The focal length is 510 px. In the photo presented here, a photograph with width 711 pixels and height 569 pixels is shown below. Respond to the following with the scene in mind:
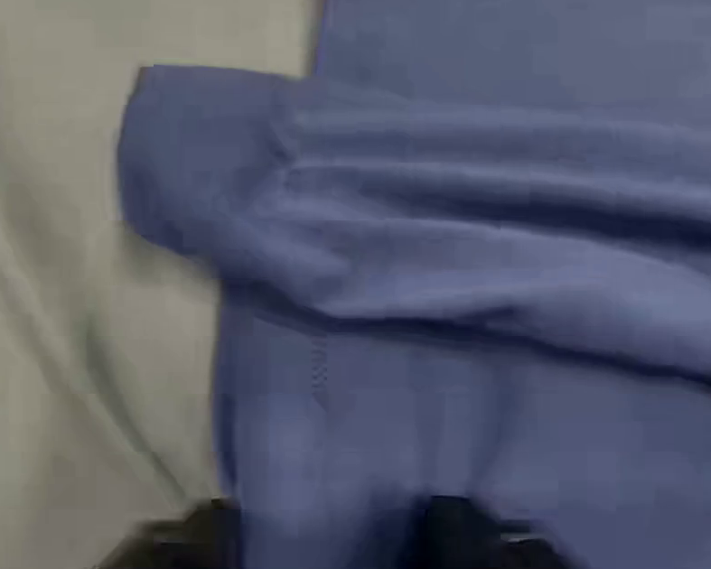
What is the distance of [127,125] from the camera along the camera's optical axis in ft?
0.422

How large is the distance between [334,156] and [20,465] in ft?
0.367

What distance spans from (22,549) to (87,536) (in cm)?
1.7

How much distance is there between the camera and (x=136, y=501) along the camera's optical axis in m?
0.099

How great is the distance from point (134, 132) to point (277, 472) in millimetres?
98

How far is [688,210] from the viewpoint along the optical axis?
15.4 cm

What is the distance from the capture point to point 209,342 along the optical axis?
0.113 m

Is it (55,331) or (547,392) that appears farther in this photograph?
(547,392)

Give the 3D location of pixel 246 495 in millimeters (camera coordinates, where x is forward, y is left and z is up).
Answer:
(122, 27, -54)

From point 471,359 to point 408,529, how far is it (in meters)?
0.051

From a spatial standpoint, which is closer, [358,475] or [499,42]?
[358,475]

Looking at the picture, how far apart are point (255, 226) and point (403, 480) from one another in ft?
0.246

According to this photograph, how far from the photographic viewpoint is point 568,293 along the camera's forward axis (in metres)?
0.140

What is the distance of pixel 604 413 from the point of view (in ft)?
0.459

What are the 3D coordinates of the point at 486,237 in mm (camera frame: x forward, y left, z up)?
(145, -38, 13)

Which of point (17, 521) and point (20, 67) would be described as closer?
point (17, 521)

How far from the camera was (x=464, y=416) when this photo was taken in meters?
0.138

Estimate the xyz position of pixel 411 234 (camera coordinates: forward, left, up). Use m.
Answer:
(0.133, -0.015, 0.013)

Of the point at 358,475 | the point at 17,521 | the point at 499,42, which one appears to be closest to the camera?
the point at 17,521

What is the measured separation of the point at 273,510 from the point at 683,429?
0.126 meters

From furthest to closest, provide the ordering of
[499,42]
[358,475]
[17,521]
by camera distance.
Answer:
[499,42] → [358,475] → [17,521]

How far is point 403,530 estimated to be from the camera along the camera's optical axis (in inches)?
4.87

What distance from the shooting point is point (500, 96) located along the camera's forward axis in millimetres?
143
